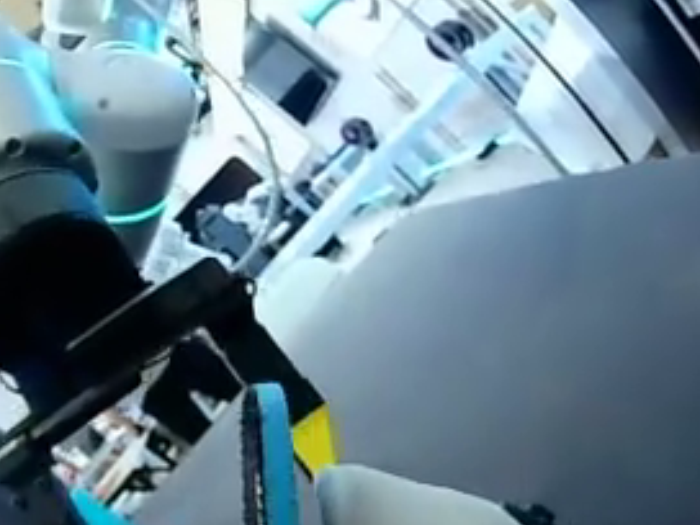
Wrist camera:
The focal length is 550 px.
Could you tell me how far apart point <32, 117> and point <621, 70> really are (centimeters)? ~190.0 cm
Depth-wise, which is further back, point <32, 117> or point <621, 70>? point <621, 70>
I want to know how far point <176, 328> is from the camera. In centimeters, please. ~20.3 cm
